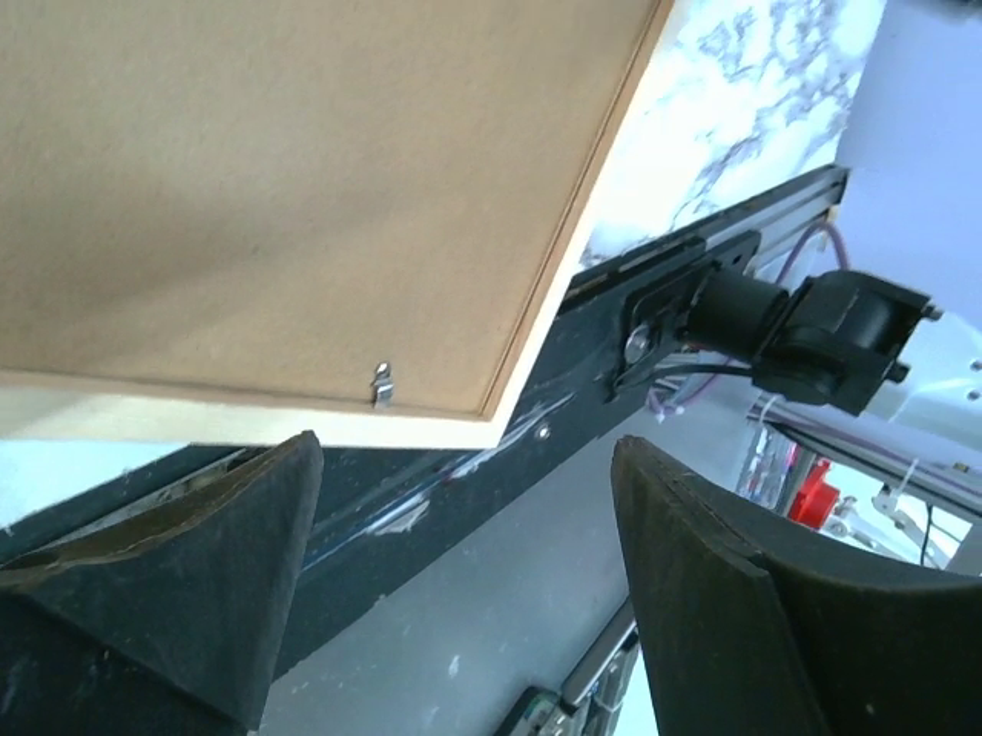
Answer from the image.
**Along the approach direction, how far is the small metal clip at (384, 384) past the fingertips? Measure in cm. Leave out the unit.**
8.0

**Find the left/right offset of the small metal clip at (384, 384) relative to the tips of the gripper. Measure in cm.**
left by 4.1

